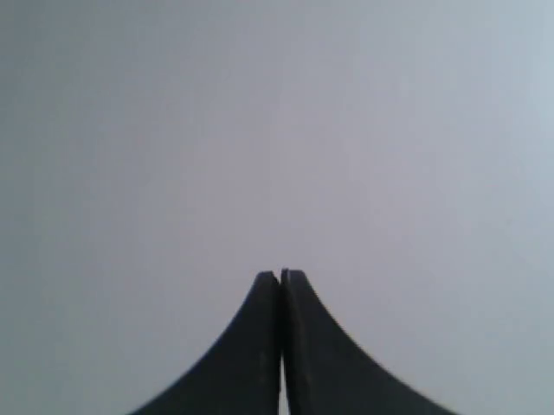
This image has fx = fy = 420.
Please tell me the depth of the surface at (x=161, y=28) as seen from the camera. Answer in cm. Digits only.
54.9

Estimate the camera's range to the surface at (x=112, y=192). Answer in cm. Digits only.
56.1

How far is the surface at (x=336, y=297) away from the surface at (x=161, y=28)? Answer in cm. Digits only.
41.3

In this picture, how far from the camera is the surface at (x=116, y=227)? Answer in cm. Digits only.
56.2

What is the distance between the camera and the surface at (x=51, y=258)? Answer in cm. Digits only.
56.6

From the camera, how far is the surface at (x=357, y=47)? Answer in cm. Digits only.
54.0

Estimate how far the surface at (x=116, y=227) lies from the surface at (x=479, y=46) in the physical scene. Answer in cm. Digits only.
51.6

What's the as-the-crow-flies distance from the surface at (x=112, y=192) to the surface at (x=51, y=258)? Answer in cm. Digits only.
12.0

